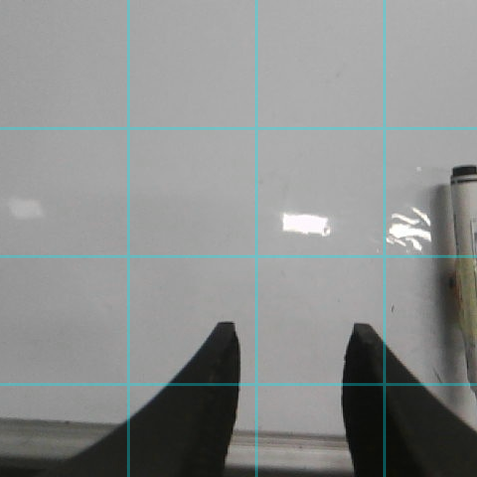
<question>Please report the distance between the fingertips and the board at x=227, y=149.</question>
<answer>6.7 in</answer>
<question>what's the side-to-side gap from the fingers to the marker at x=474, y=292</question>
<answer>Right 3.7 in</answer>
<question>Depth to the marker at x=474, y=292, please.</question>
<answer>10.0 in</answer>
